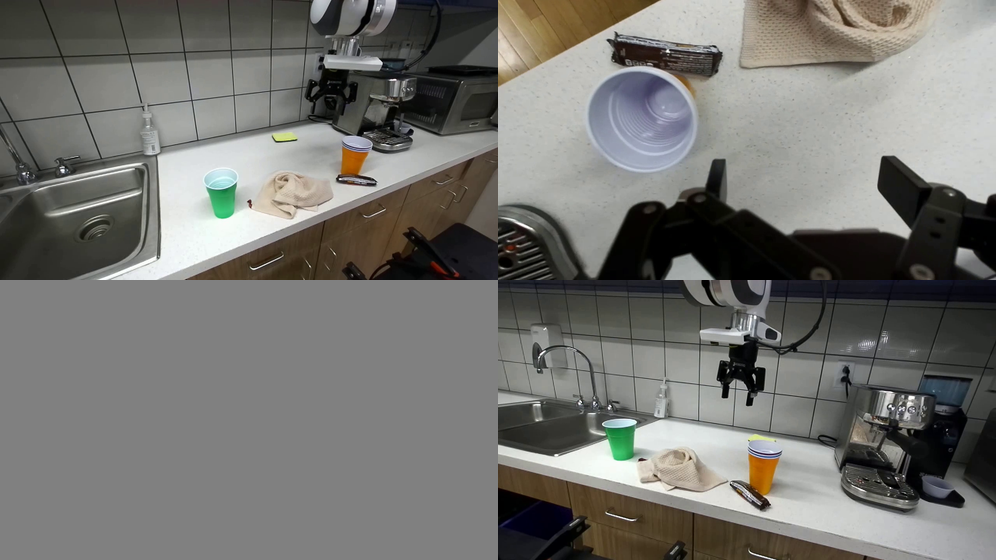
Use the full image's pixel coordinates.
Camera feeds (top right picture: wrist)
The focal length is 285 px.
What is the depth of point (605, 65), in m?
0.35
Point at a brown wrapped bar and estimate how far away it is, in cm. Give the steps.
Pixel: (665, 56)
Endpoints: (612, 47), (720, 62)
Apparent size = √((720 - 612)² + (62 - 47)²) = 109 px
Physical size ≈ 12.3 cm
Depth = focal length × physical size / apparent size = 285 × 12.3 / 109 = 32.2 cm
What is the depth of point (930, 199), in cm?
11.1
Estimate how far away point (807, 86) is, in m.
0.37
